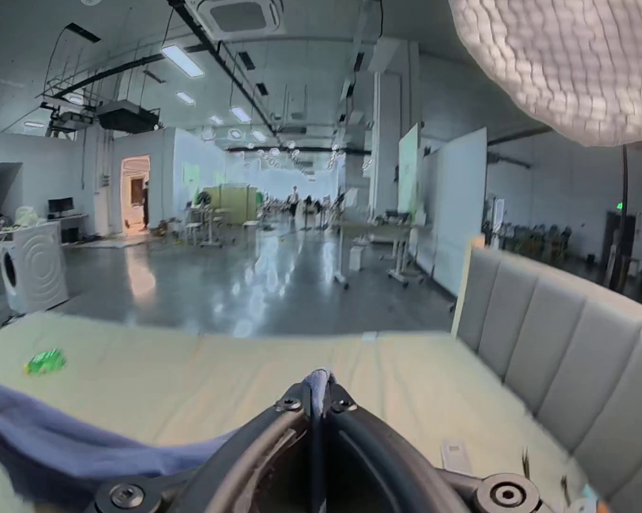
Question: Check: the surface at column 138, row 151 nearer than 820 centimetres to camera?
Answer: yes

Question: Is it the case that the surface at column 130, row 383 lies farther from the camera than the surface at column 91, row 340?
Answer: no

Question: What's farther from the viewpoint: the surface at column 370, row 386 or the surface at column 208, row 286?
Answer: the surface at column 208, row 286

Question: Where along the depth axis is the surface at column 180, row 378, counting from the camera? A rough figure will do. Don't use digits.
Answer: sixty centimetres

Question: What's the straight distance from the surface at column 130, row 383 over to the surface at column 138, row 151? A rough figure will do. Don't use digits.
Answer: seven hundred fifty-nine centimetres

Question: How far away from the viewer does the surface at column 259, row 131 sit? A rough figure will do. Don't use digits.
Answer: six hundred seventy-four centimetres

Question: What's the 3D distance the surface at column 91, row 340 to the surface at column 370, row 386? A rough figure will do. Don't use digits.
Answer: ninety-eight centimetres

